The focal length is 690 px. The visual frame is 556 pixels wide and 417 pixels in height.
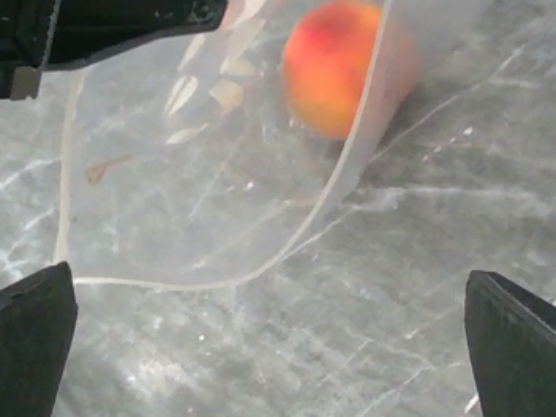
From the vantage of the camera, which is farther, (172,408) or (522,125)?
(172,408)

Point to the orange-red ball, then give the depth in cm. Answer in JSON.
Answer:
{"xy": [334, 65], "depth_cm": 38.0}

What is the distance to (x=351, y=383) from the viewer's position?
1.308ft

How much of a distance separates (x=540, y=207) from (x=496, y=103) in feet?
0.229

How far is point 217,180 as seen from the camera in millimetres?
466

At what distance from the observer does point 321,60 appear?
1.255 ft

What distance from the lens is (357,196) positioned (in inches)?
16.80

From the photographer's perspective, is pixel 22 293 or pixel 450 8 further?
pixel 450 8

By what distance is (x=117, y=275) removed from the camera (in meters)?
0.475

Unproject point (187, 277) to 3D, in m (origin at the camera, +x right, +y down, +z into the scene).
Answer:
(-0.060, 0.045, 0.456)

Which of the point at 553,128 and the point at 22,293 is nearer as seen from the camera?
the point at 22,293

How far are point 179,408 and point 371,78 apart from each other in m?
0.235

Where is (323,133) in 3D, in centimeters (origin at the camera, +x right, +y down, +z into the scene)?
(2.8, -4.6, 41.7)

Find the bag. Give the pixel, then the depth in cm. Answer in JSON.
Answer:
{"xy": [247, 185], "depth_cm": 45.7}

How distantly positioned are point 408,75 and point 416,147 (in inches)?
1.76

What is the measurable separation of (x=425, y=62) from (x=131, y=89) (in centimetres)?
21.9

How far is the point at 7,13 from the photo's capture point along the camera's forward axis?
14.8cm

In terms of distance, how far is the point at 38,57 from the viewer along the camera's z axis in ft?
0.520

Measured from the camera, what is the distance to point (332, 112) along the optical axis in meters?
0.395
